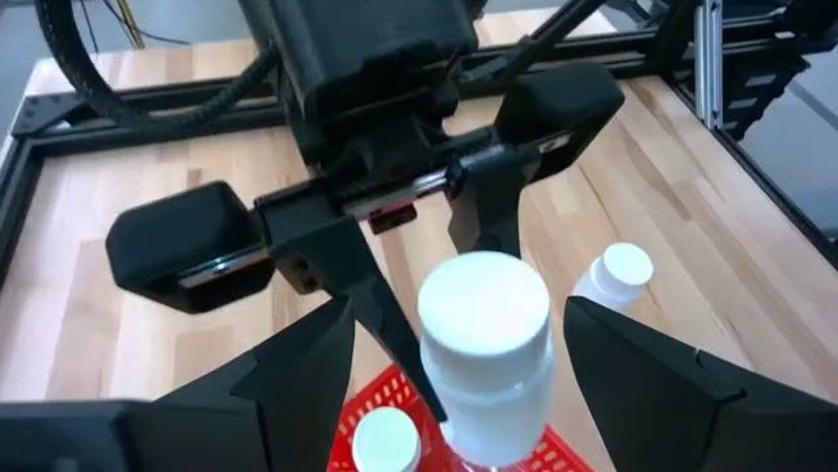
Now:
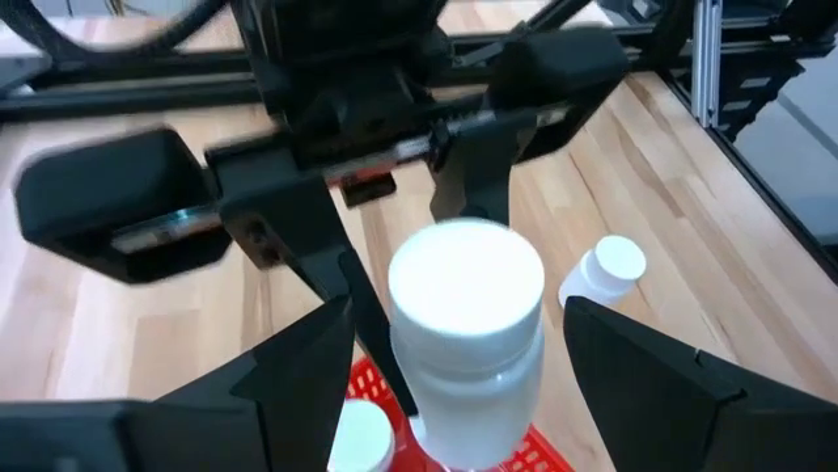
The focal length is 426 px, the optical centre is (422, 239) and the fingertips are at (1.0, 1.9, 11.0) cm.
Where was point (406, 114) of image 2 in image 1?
[424, 156]
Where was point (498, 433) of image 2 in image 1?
[517, 435]
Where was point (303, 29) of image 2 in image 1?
[334, 95]
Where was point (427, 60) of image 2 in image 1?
[438, 109]
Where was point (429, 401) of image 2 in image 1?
[457, 410]
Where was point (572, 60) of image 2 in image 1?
[571, 98]
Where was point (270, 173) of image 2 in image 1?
[309, 216]
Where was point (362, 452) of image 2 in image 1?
[391, 455]
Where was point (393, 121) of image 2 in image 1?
[413, 163]
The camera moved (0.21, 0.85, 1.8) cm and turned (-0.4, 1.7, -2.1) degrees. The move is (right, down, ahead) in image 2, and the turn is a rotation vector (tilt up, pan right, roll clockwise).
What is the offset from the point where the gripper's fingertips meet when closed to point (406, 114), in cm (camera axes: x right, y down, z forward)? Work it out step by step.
Same point in image 1: (424, 156)
Lens distortion: small
With the camera's turn undone = (424, 156) rotated by (0.4, -1.7, 2.1) degrees = (414, 153)
Parallax in y = 153 − 114 = 39 px
Pixels from centre = 153 − 239 = -86 px
Depth = (focal length × move down − pixels from centre × move ahead) ÷ parallax = (426 × 0.85 − (-86) × 1.8) ÷ 39 = (362.1 − (-154.8)) ÷ 39 = 516.9 ÷ 39 = 13.3 cm
Right of the camera = (x − centre x) × depth ÷ focal length = (406 − 422) × 13.3 ÷ 426 = -0.5 cm
Down from the camera = (y − centre y) × depth ÷ focal length = (114 − 239) × 13.3 ÷ 426 = -3.9 cm
From the fingertips = (right, down, depth) − fingertips = (-0.5, -3.9, 13.3) − (1.0, 1.9, 11.0) = (-1.5, -5.8, 2.3) cm
If I closed now, would that point be between the fingertips? no
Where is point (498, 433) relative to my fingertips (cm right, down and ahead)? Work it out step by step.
Same point in image 1: (517, 435)
Lens distortion: small
With the camera's turn undone = (517, 435) rotated by (0.4, -1.7, 2.1) degrees = (496, 433)
Parallax in x = 496 − 498 = -2 px, too small to triangulate
Estimated depth ≈ 11.5 cm
Right of the camera = (x − centre x) × depth ÷ focal length = (498 − 422) × 11.5 ÷ 426 = 2.1 cm
Down from the camera = (y − centre y) × depth ÷ focal length = (433 − 239) × 11.5 ÷ 426 = 5.2 cm
From the fingertips = (right, down, depth) − fingertips = (2.1, 5.2, 11.5) − (1.0, 1.9, 11.0) = (1.1, 3.3, 0.5) cm
If I closed now, would that point be between the fingertips? no
